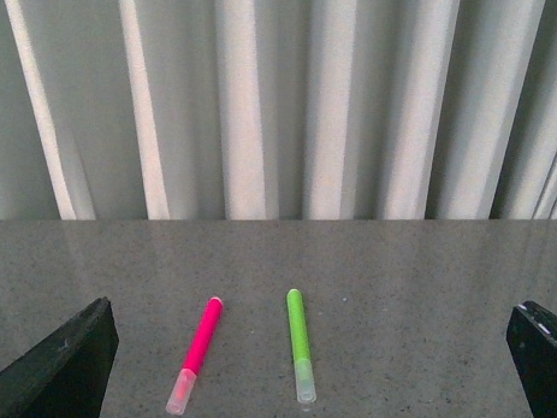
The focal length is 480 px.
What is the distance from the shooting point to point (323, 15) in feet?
1.79

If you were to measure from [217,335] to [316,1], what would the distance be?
0.38 meters

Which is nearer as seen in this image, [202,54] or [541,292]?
[541,292]

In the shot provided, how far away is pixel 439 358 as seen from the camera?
0.45 metres

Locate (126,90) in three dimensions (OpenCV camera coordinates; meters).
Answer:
(-0.196, -0.153, 0.612)

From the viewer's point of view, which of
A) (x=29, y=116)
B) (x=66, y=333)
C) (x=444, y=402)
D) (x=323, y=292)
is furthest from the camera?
(x=29, y=116)

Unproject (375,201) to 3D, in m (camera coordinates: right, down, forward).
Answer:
(0.141, -0.011, 0.704)

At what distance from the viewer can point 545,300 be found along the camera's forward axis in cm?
52.7

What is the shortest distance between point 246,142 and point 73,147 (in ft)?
0.75

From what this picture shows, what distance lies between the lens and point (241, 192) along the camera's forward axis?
66.9cm

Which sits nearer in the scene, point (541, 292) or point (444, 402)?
point (444, 402)

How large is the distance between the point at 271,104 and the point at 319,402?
14.06 inches

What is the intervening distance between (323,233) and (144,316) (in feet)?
0.86

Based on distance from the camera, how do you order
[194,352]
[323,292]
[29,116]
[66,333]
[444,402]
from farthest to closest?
1. [29,116]
2. [323,292]
3. [194,352]
4. [444,402]
5. [66,333]

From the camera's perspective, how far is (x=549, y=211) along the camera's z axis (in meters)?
0.68

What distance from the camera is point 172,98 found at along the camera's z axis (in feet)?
1.97

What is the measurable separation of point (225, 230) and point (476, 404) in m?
0.37

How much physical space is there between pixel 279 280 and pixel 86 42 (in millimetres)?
374

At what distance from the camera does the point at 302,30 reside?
1.921ft

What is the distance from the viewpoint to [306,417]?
391mm

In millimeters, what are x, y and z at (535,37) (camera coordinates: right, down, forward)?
(307, -204, 576)

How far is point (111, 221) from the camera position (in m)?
0.67
